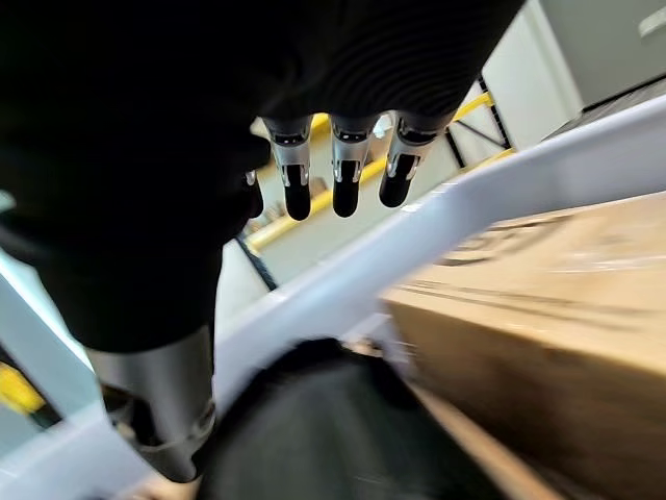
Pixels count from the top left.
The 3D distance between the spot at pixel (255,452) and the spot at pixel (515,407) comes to 11.8 cm.
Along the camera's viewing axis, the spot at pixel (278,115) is 8.4 cm out.
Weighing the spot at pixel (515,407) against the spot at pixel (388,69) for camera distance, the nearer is the spot at pixel (388,69).
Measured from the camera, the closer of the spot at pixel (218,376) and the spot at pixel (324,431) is the spot at pixel (324,431).
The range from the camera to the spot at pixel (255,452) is 15.9 cm.
